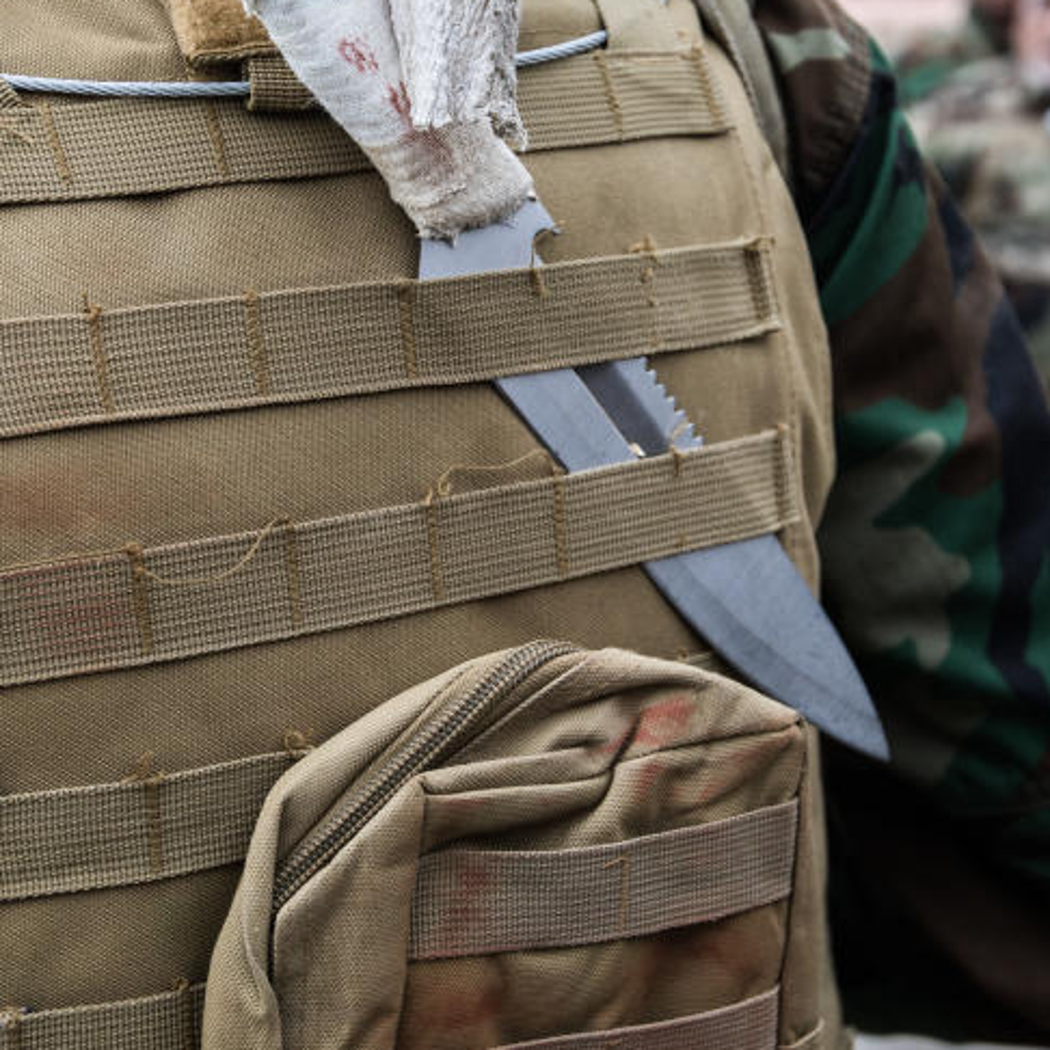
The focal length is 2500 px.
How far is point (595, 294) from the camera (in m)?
0.81
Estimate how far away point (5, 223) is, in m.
0.75
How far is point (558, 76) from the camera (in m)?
0.83
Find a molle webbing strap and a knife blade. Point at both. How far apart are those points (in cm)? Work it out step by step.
Molle webbing strap: at (329, 340), depth ≈ 77.7 cm
Knife blade: at (692, 577), depth ≈ 83.0 cm
Offset in the image plane ≈ 13.5 cm
Depth offset = 83.0 − 77.7 = 5.3 cm
Total distance = √(offset in the image plane² + depth offset²) = √(13.5² + 5.3²) = 14.5 cm
